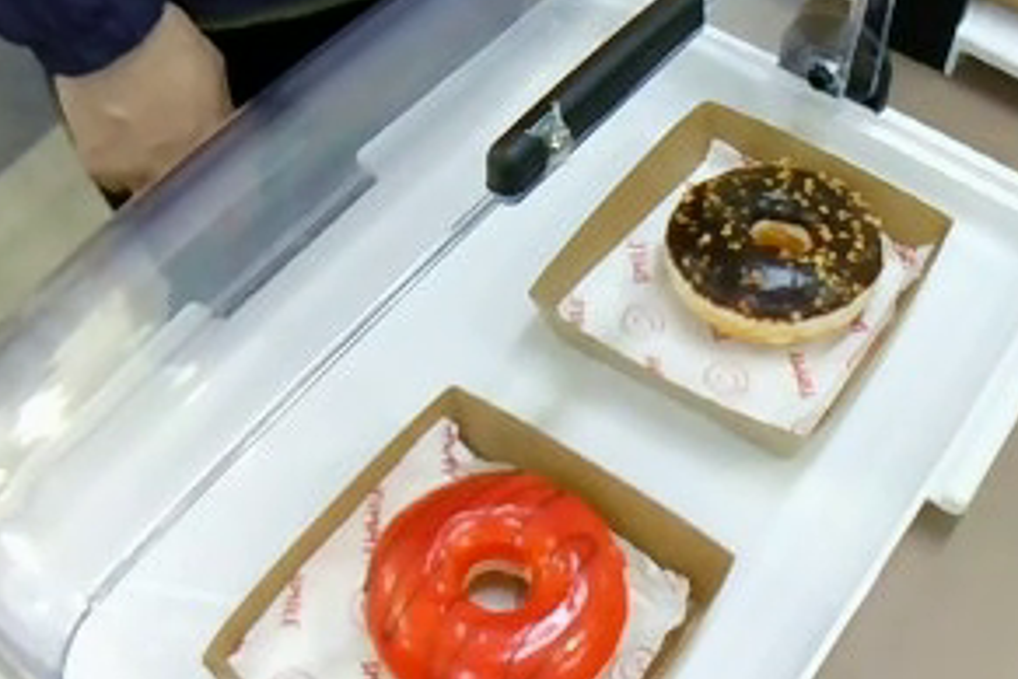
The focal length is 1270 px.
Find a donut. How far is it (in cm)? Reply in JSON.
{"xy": [488, 663], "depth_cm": 40.6}
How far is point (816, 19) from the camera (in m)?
0.583
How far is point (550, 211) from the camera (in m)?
0.570
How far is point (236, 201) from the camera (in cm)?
32.6
